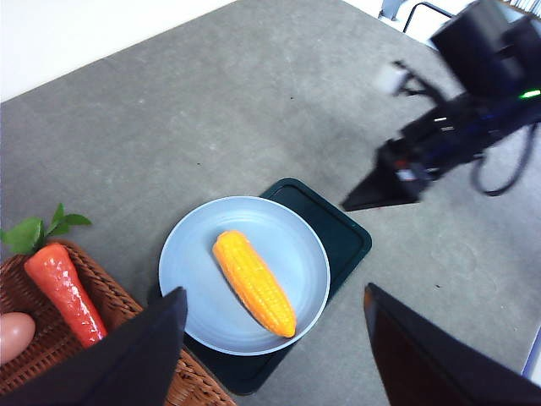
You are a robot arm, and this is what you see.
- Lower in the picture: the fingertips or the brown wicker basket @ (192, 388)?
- The brown wicker basket @ (192, 388)
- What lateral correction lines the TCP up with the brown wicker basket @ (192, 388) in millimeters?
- 78 mm left
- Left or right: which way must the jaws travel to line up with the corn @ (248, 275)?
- Left
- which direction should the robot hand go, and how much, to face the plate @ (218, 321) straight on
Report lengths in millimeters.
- 68 mm left / 211 mm down
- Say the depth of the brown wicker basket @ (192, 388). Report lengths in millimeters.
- Around 352 mm
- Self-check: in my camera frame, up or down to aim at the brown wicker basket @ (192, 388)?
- Down
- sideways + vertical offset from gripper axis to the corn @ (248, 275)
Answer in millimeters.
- 33 mm left / 159 mm down
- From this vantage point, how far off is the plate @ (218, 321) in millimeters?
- Around 442 mm
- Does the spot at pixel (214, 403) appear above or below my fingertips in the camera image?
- Below
